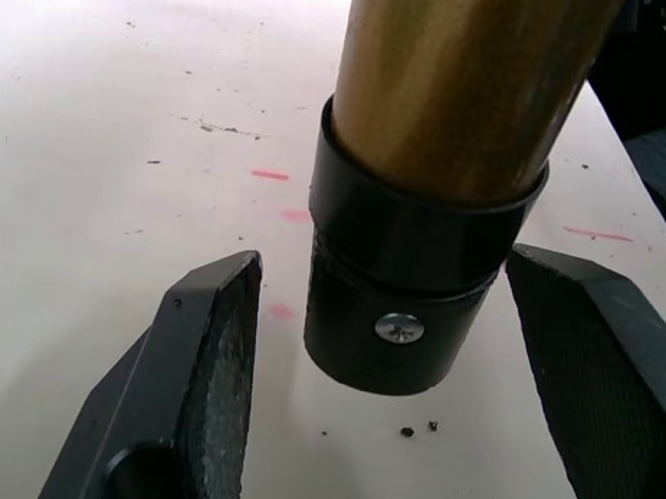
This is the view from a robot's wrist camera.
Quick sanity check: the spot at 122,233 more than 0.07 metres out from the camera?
yes
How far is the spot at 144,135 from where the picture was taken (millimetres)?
Somewhere near 175 millimetres.
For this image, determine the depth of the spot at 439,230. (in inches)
Maybe 3 inches.
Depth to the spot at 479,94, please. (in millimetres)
61 millimetres, roughly.
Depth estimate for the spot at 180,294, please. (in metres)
The depth is 0.08 metres.
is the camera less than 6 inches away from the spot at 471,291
yes
